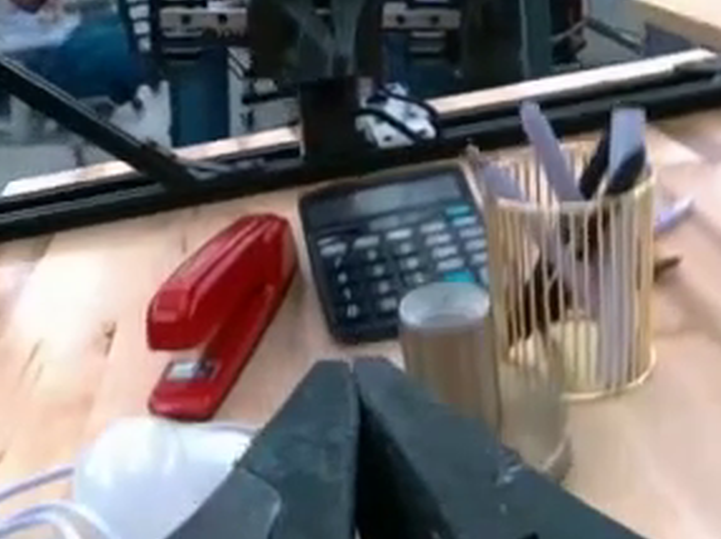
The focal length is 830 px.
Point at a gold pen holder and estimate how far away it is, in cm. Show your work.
Pixel: (571, 248)
Opposite edges: (490, 275), (651, 275)
Size in the image = 651 - 490 = 161 px
Real size ≈ 7.3 cm
Depth = focal length * real size / size in the image = 830 * 7.3 / 161 = 37.6 cm
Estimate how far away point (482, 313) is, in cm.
33.0
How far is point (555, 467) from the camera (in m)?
0.345
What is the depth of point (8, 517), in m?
0.393
